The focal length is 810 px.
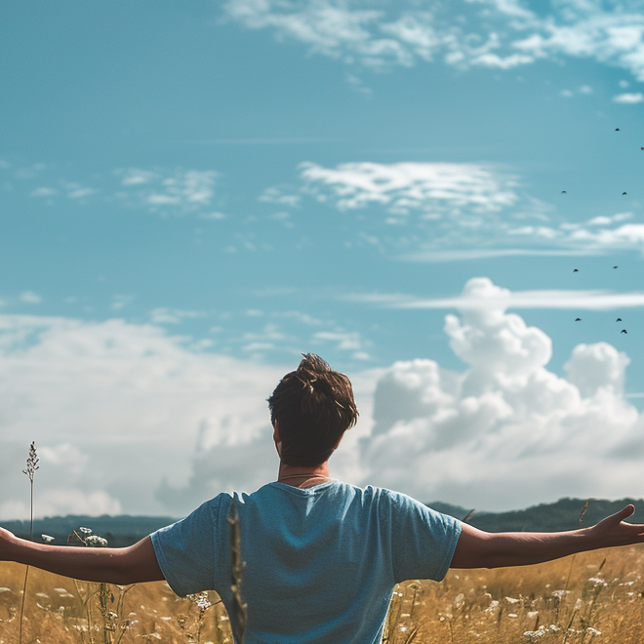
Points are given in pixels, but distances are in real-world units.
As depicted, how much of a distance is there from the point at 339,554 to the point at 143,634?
444 cm

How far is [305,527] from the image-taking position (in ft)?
8.00

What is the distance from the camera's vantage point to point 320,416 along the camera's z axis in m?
2.55

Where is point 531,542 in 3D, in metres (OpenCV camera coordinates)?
(0.70, 0.75, 2.70)

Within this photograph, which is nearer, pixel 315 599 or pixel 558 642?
pixel 315 599

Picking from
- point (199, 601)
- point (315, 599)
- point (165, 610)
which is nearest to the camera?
point (315, 599)

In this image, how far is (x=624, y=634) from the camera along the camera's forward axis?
560cm

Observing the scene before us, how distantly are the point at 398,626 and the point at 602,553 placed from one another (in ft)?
39.2

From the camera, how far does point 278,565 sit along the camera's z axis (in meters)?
2.41

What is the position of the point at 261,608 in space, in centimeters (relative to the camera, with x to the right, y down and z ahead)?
(-18, 88, 242)

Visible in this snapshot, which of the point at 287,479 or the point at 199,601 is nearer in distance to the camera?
the point at 287,479

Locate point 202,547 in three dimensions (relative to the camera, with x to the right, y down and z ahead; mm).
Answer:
(-380, 724, 2520)

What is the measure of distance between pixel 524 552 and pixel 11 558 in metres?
1.73

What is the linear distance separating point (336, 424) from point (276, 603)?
1.91ft

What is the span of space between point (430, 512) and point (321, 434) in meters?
0.43

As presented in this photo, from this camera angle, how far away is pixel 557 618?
5.68 m

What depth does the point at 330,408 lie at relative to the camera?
8.40 feet

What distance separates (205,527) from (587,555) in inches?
508

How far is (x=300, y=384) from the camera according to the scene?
8.52 feet

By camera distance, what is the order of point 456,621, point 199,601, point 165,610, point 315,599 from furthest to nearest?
point 165,610, point 456,621, point 199,601, point 315,599

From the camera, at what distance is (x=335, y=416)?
257 centimetres

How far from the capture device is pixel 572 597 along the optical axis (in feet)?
24.9

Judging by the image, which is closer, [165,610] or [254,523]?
[254,523]
